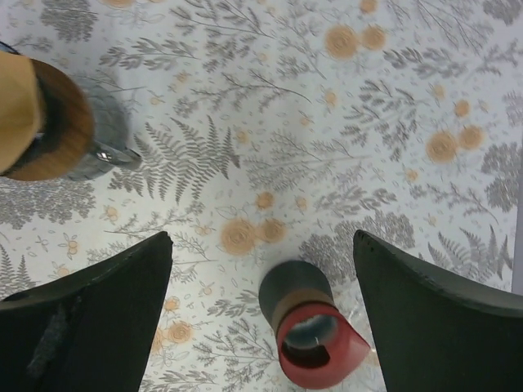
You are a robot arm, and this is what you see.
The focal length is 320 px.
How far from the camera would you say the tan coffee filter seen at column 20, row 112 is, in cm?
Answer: Relative to the camera, the tan coffee filter seen at column 20, row 112 sits at a depth of 18.9 centimeters.
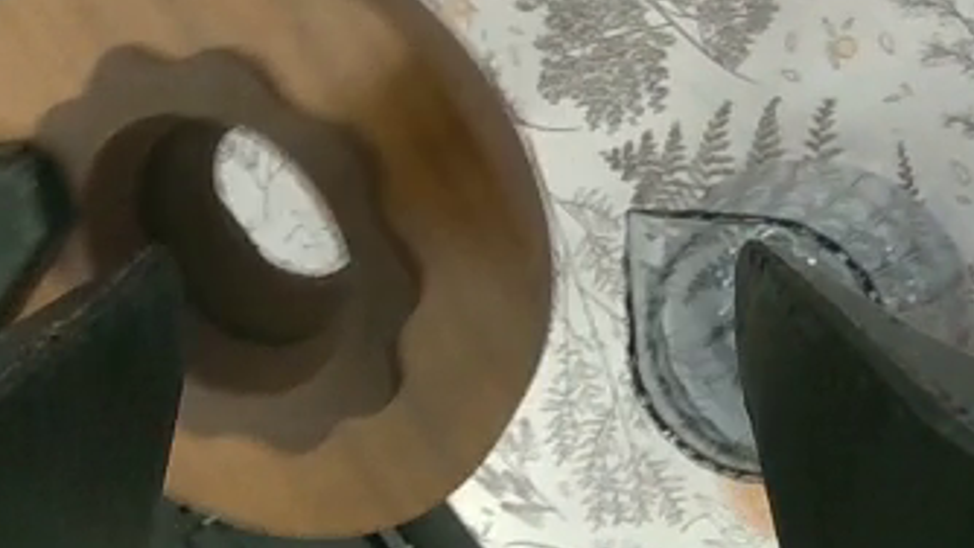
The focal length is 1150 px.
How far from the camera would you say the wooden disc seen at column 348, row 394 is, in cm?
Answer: Relative to the camera, the wooden disc sits at a depth of 16.8 centimeters.
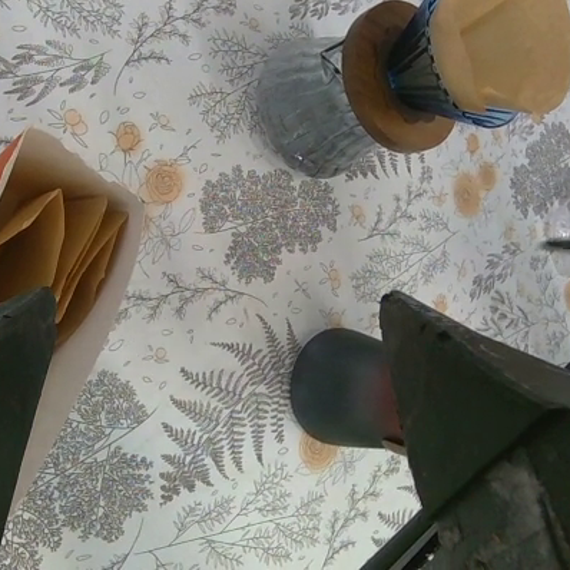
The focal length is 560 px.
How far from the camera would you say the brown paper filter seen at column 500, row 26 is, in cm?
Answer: Relative to the camera, the brown paper filter seen at column 500, row 26 sits at a depth of 33.8 centimeters.
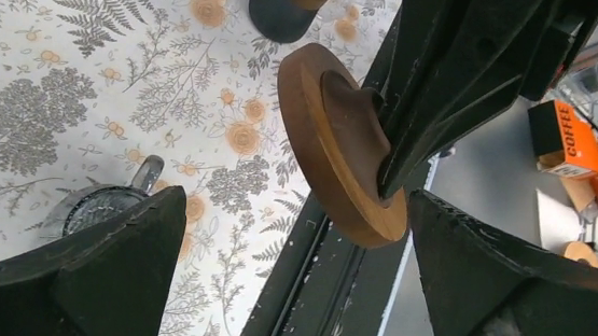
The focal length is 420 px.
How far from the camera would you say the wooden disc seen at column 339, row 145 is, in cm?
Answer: Relative to the camera, the wooden disc seen at column 339, row 145 sits at a depth of 16.9 centimeters.
